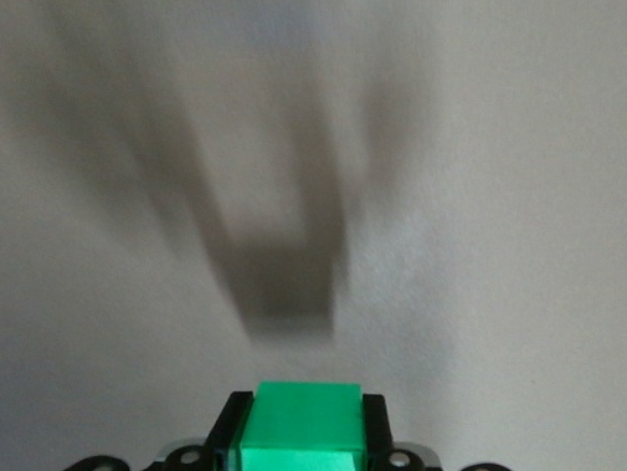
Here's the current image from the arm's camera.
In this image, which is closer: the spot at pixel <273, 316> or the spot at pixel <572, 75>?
the spot at pixel <572, 75>
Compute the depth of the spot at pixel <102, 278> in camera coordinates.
193mm
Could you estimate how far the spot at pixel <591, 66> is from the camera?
156mm
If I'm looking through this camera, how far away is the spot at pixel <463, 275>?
192mm
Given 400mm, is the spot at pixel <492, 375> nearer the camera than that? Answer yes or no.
yes
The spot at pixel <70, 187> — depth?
175mm
